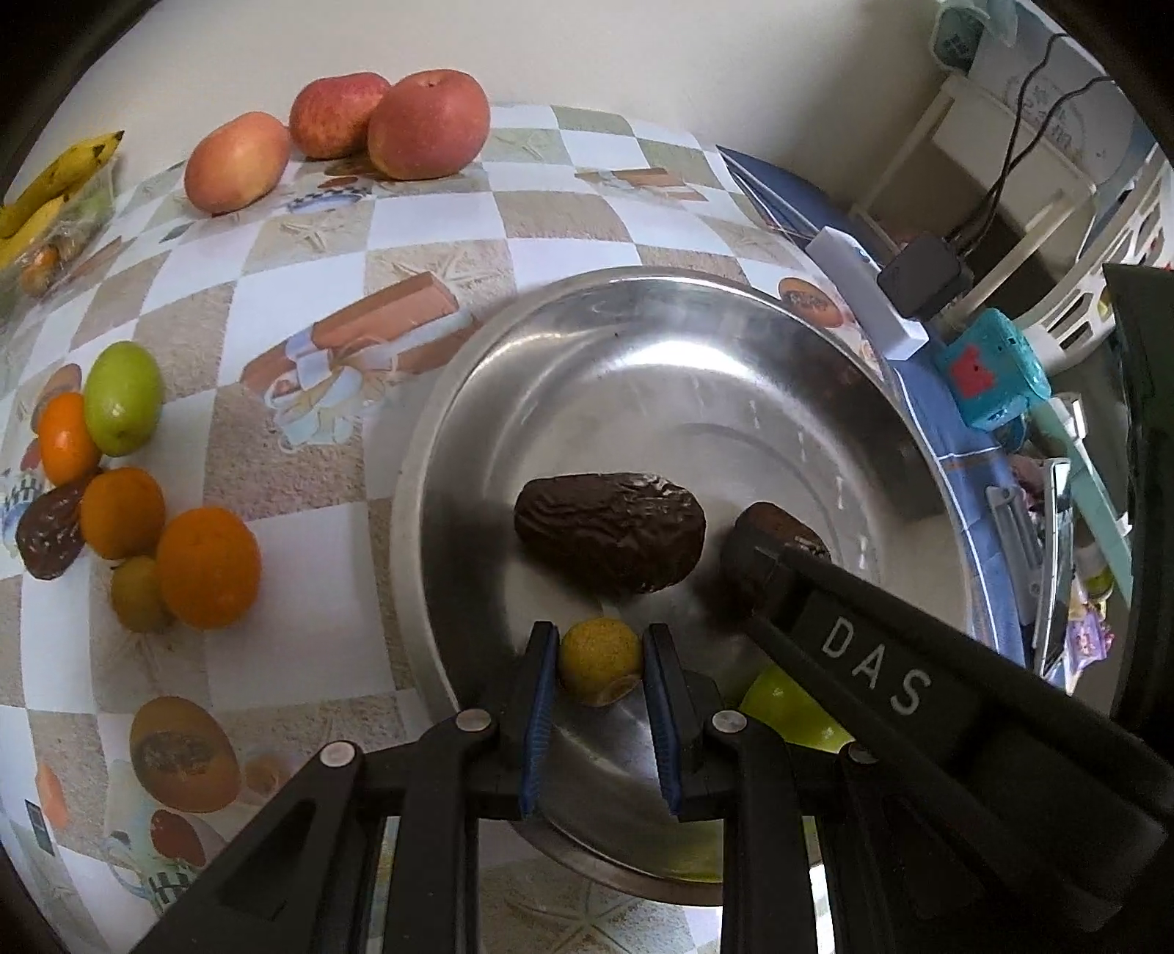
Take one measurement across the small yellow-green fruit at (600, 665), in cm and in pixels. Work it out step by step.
True size ≈ 2.4 cm
Endpoints: (600, 617), (600, 707)
Size in the image = 707 - 617 = 90 px
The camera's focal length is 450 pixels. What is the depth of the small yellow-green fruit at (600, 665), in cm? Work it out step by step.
Depth = focal length × true size / size in the image = 450 × 2.4 / 90 = 12.0 cm
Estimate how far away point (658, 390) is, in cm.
17.9
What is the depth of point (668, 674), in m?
0.09
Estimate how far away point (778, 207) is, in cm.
30.9
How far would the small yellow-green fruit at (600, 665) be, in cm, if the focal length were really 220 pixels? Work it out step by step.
Depth = focal length × true size / size in the image = 220 × 2.4 / 90 = 5.9 cm
